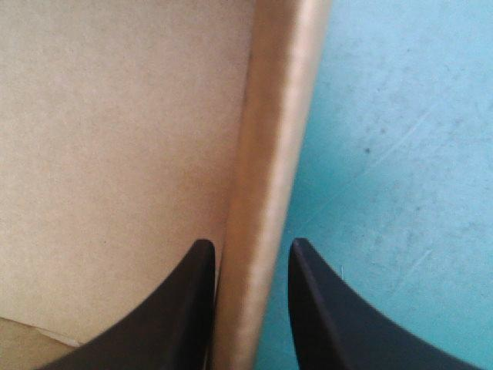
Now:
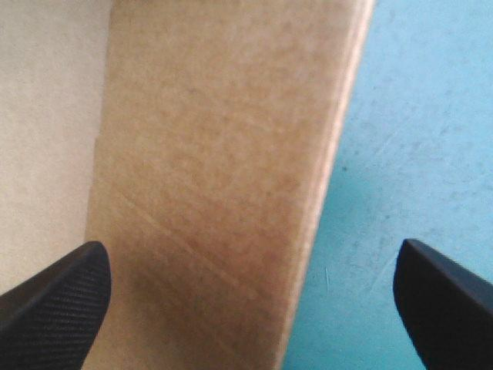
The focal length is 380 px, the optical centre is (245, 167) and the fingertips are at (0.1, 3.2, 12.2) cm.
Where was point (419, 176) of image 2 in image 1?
[460, 160]
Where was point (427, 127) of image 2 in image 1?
[473, 100]
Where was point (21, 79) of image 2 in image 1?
out of view
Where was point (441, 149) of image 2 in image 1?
[489, 127]
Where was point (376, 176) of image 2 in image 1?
[406, 159]
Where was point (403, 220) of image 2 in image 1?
[437, 212]
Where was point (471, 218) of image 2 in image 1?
out of view
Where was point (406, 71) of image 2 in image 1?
[449, 29]
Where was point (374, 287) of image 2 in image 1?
[399, 290]
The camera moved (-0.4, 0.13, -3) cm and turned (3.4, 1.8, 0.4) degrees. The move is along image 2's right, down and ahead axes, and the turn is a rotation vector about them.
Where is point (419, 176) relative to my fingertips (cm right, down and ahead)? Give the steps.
Match in image 1: (460, 160)
Lens distortion: small
Corrected for the turn = (460, 160) rotated by (-3.4, -1.8, -0.4) degrees = (445, 181)
Parallax in x = 445 - 419 = 26 px
Pixels from centre = 445 - 245 = 200 px
Depth = (focal length · move right - pixels from centre · move ahead) / parallax = (380 · (-0.4) - 200 · (-3)) / 26 = (-152 - (-600)) / 26 = 448 / 26 = 17.2 cm
Right of the camera = (x - centre x) · depth / focal length = (419 - 245) · 17.2 / 380 = 7.9 cm
Down from the camera = (y - centre y) · depth / focal length = (176 - 167) · 17.2 / 380 = 0.4 cm
From the fingertips = (right, down, depth) - fingertips = (7.9, 0.4, 17.2) - (0.1, 3.2, 12.2) = (7.8, -2.8, 5.0) cm
Between the fingers? no
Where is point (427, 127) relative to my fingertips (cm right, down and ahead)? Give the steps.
Match in image 1: (473, 100)
Lens distortion: small
Corrected for the turn = (473, 100) rotated by (-3.4, -1.8, -0.4) degrees = (455, 123)
Parallax in x = 455 - 427 = 28 px
Pixels from centre = 455 - 245 = 210 px
Depth = (focal length · move right - pixels from centre · move ahead) / parallax = (380 · (-0.4) - 210 · (-3)) / 28 = (-152 - (-630)) / 28 = 478 / 28 = 17.1 cm
Right of the camera = (x - centre x) · depth / focal length = (427 - 245) · 17.1 / 380 = 8.2 cm
Down from the camera = (y - centre y) · depth / focal length = (127 - 167) · 17.1 / 380 = -1.8 cm
From the fingertips = (right, down, depth) - fingertips = (8.2, -1.8, 17.1) - (0.1, 3.2, 12.2) = (8.1, -5.0, 4.9) cm
Between the fingers? no
